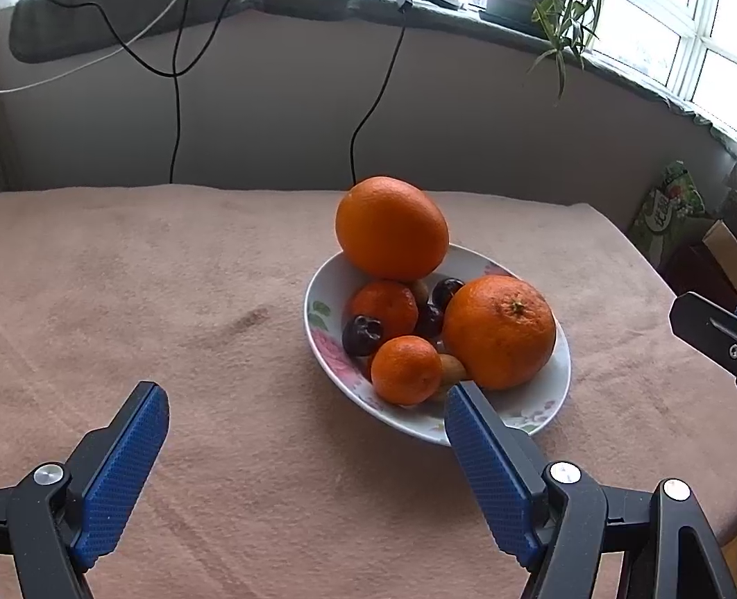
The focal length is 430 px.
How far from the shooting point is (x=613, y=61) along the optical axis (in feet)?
4.394

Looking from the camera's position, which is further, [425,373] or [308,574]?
[425,373]

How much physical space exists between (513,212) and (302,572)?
1.396ft

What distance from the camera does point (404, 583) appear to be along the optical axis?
0.560 feet

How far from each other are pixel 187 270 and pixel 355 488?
0.642 ft

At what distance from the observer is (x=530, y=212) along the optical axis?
48.2 centimetres

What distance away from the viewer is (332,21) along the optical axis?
1.371 feet

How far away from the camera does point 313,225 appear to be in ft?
1.209

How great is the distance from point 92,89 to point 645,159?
96.0 cm

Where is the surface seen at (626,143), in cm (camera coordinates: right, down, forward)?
(50.5, -28.2, 67.0)

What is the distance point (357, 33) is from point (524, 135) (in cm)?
30.5

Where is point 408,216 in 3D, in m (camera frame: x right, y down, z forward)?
(0.025, -0.050, 0.256)

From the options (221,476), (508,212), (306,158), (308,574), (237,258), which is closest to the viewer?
(308,574)

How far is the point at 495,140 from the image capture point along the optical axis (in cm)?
58.6

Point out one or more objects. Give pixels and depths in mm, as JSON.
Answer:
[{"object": "round dimpled orange", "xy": [499, 332], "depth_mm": 235}, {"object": "smooth oval orange", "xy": [391, 227], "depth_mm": 255}, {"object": "counter", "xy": [37, 366], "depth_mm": 202}]

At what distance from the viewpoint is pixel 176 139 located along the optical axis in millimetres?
454

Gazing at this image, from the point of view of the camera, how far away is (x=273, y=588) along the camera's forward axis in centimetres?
15.6

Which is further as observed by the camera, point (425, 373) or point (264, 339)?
point (264, 339)
